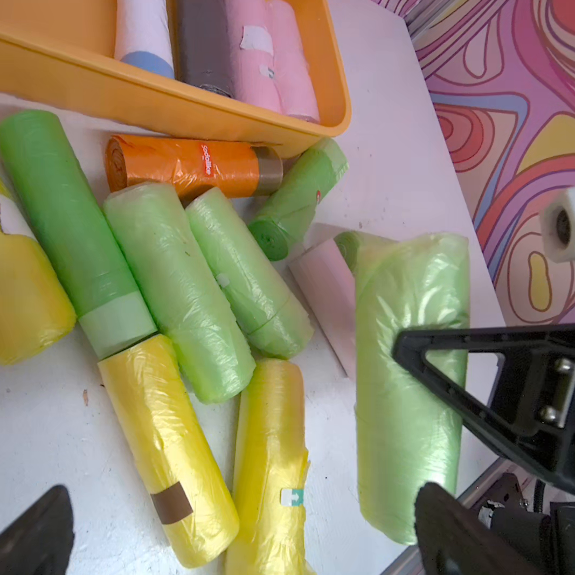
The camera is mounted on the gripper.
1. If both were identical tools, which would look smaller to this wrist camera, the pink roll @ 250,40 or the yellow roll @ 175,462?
the pink roll
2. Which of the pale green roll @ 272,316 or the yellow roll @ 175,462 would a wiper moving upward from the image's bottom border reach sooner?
the yellow roll
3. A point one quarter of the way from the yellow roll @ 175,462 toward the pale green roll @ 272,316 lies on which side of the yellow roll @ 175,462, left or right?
right
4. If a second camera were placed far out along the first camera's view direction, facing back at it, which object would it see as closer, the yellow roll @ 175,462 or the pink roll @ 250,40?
the pink roll
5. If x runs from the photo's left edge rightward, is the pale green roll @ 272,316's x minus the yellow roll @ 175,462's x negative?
no
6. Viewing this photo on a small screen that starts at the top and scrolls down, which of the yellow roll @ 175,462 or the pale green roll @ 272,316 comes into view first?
the pale green roll
